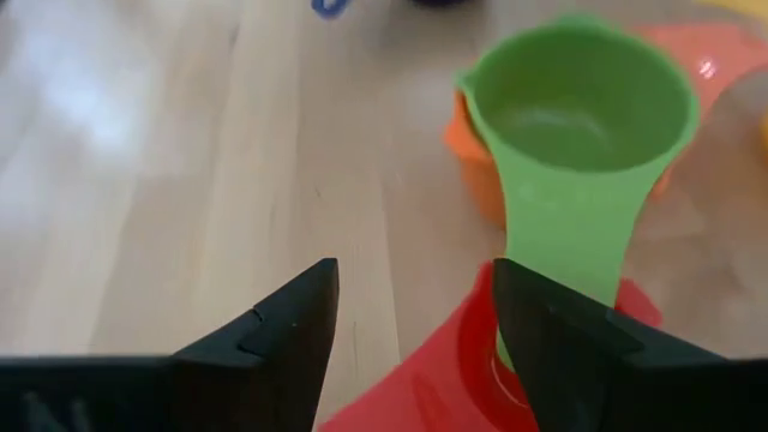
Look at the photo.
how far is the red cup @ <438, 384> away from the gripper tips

4 centimetres

